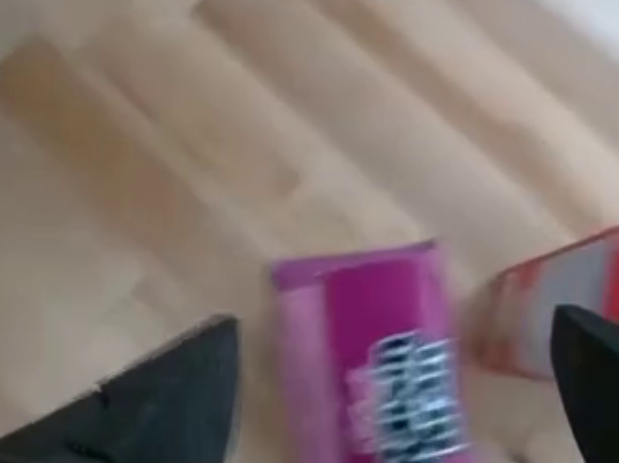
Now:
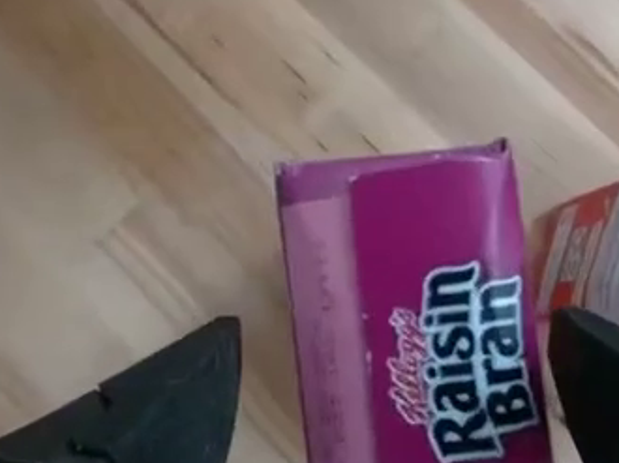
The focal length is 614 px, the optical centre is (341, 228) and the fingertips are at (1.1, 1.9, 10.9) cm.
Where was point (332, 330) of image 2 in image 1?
[308, 385]
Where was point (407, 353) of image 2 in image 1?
[362, 400]
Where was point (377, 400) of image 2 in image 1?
[342, 436]
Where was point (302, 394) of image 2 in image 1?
[289, 435]
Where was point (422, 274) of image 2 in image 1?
[376, 341]
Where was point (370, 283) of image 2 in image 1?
[337, 349]
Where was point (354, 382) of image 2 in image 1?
[325, 423]
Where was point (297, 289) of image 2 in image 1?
[283, 355]
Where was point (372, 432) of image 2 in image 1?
[338, 460]
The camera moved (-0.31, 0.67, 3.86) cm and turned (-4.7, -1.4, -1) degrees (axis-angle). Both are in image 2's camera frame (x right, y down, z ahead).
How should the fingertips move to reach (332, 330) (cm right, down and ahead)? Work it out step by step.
In image 1: (308, 385)
Lens distortion: small
With the camera's turn undone = (308, 385) rotated by (4.7, 1.4, 1) degrees = (321, 332)
Disparity in x = 321 - 332 = -11 px
Pixels from centre = 321 - 341 = -20 px
Depth = (focal length × move right - pixels from centre × move ahead) / disparity = (614 × (-0.31) - (-20) × 3.86) / (-11) = (-190.34 - (-77.2)) / (-11) = -113.14 / (-11) = 10.3 cm
Right of the camera = (x - centre x) × depth / focal length = (332 - 341) × 10.3 / 614 = -0.2 cm
Down from the camera = (y - centre y) × depth / focal length = (330 - 228) × 10.3 / 614 = 1.7 cm
Offset = (right, down, depth) - fingertips = (-0.2, 1.7, 10.3) - (1.1, 1.9, 10.9) = (-1.3, -0.2, -0.6) cm
Between the fingers? yes
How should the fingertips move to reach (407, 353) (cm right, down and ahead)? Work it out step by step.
In image 1: (362, 400)
Lens distortion: small
With the camera's turn undone = (362, 400) rotated by (4.7, 1.4, 1) degrees = (374, 347)
Disparity in x = 374 - 407 = -33 px
Pixels from centre = 374 - 341 = 33 px
Depth = (focal length × move right - pixels from centre × move ahead) / disparity = (614 × (-0.31) - 33 × 3.86) / (-33) = (-190.34 - 127.38) / (-33) = -317.72 / (-33) = 9.6 cm
Right of the camera = (x - centre x) × depth / focal length = (407 - 341) × 9.6 / 614 = 1.0 cm
Down from the camera = (y - centre y) × depth / focal length = (353 - 228) × 9.6 / 614 = 2.0 cm
Offset = (right, down, depth) - fingertips = (1.0, 2.0, 9.6) - (1.1, 1.9, 10.9) = (-0.1, 0.1, -1.3) cm
Between the fingers? yes
